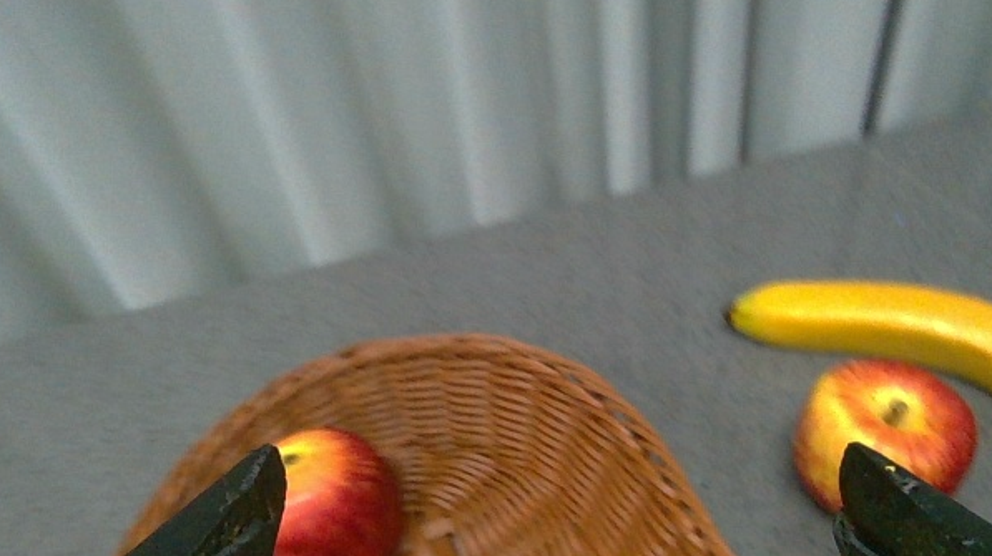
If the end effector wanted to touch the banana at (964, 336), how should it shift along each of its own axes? 9.6 inches to the right / 4.5 inches down / 8.6 inches forward
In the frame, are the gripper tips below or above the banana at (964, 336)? below
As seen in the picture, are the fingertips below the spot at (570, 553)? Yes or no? no
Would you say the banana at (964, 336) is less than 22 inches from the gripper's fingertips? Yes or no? yes
